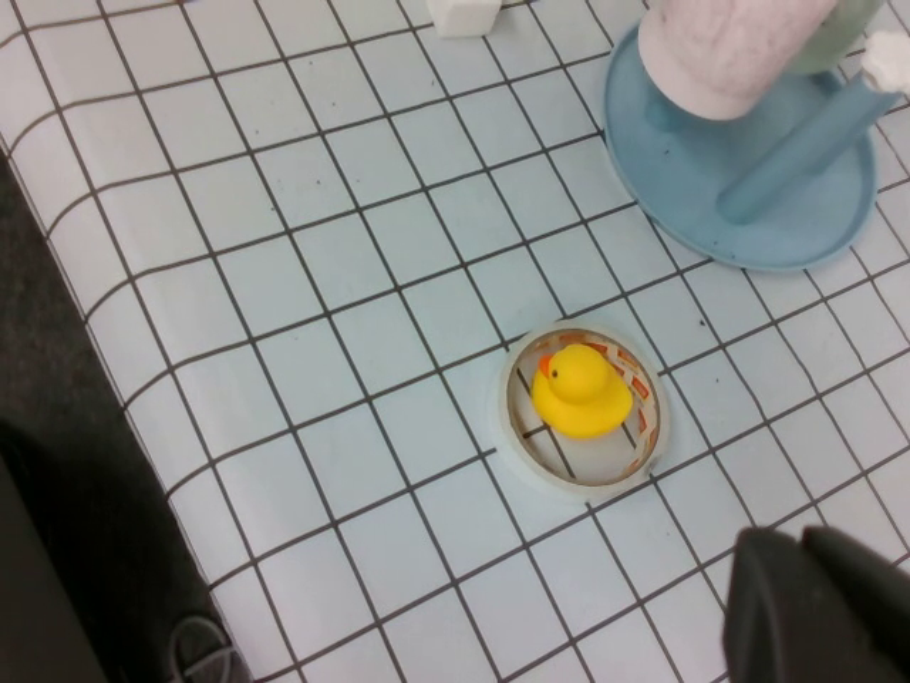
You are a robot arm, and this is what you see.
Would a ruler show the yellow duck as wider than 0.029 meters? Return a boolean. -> true
